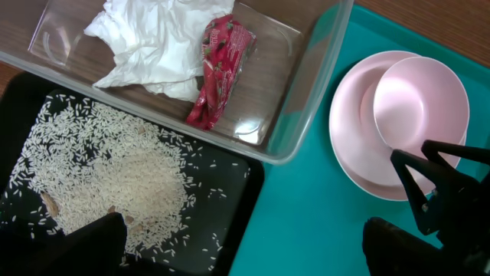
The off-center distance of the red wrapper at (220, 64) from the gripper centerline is 1.0 inches to the left.
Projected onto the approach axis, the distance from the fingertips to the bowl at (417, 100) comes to 9.8 inches.
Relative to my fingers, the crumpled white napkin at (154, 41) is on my left.
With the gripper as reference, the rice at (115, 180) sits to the left.
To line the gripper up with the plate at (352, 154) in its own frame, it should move 5.3 inches to the right and 3.3 inches down.
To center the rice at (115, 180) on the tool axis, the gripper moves 5.9 inches to the left and 3.8 inches down.
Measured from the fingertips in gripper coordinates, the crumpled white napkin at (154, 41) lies 3.8 inches to the left, 1.9 inches up and 8.1 inches forward.
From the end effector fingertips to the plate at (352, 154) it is 10.2 inches.
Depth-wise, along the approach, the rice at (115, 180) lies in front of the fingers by 6.4 inches.
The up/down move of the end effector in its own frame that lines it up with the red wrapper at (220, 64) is 1.1 inches up.
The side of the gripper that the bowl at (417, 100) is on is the right.
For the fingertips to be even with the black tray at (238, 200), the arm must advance 6.6 inches.
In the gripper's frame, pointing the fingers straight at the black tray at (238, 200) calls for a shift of 0.3 inches to the left and 5.0 inches down.
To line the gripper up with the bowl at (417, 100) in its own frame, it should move 9.0 inches to the right and 1.1 inches down.
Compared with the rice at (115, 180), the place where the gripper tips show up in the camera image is lower.
